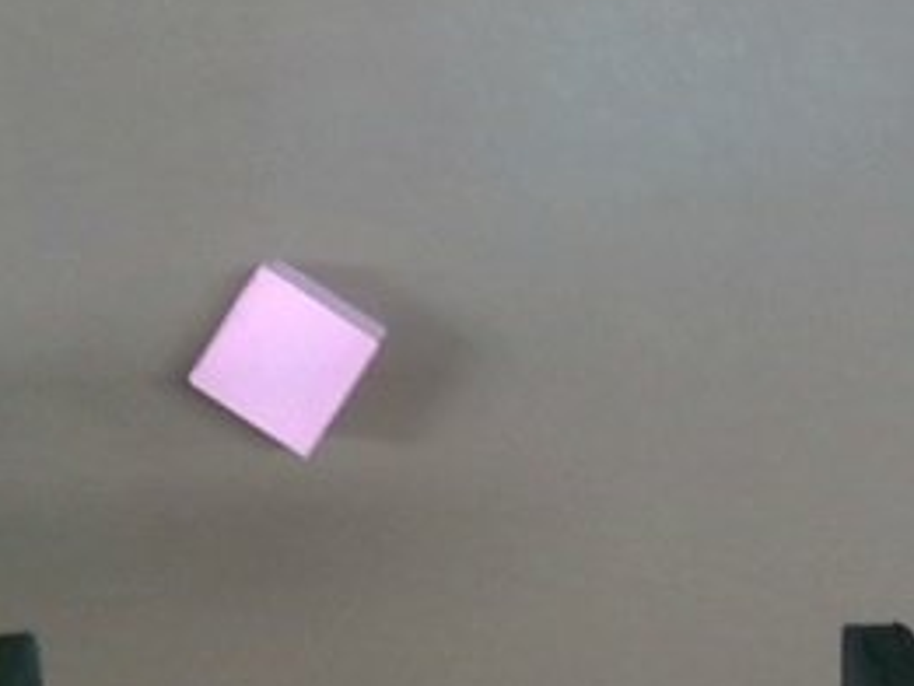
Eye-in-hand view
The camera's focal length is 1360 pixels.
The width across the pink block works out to 6.3 cm.
